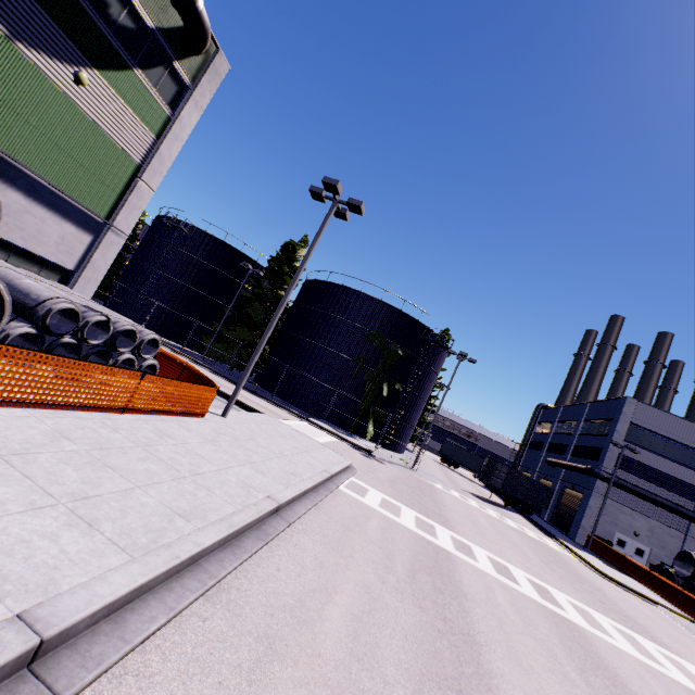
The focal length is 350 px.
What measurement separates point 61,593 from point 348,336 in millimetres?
29152

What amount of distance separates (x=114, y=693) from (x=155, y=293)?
39753 mm

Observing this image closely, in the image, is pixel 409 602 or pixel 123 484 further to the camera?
pixel 409 602

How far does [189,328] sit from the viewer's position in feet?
123

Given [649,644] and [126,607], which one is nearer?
[126,607]

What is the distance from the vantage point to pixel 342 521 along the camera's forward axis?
359 inches

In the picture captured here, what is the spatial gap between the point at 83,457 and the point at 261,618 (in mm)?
3746

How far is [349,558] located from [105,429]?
563 centimetres

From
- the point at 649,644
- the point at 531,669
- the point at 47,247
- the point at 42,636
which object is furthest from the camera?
the point at 47,247

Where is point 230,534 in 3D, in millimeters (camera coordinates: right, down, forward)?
(-1853, 2973, 5516)

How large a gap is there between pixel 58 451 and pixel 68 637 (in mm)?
3357

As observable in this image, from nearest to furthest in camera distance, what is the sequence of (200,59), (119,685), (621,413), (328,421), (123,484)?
1. (119,685)
2. (123,484)
3. (200,59)
4. (328,421)
5. (621,413)

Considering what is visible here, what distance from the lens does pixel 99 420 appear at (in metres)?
7.29

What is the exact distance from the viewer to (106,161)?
47.3 ft

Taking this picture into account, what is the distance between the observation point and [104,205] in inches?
592

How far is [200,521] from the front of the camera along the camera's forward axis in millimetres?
5375

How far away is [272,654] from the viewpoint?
155 inches

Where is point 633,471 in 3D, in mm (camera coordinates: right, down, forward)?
(27508, 11953, 33406)

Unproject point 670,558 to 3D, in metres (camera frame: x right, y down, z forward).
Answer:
(29.23, 19.11, 31.44)

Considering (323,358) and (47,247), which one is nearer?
(47,247)

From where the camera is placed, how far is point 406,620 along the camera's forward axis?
596 cm

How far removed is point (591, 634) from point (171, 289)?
132ft

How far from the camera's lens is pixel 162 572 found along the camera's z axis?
3.99 metres
